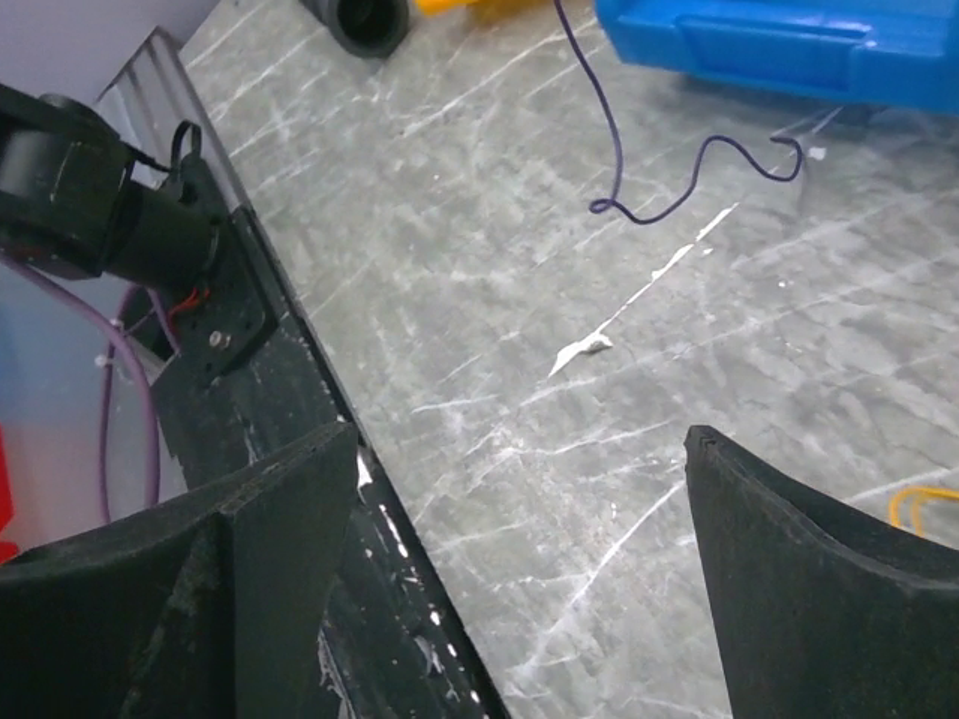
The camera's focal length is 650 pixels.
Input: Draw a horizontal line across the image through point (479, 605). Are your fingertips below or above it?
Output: above
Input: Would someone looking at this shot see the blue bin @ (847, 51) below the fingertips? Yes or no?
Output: no
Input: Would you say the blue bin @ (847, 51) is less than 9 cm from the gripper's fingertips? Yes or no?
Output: no
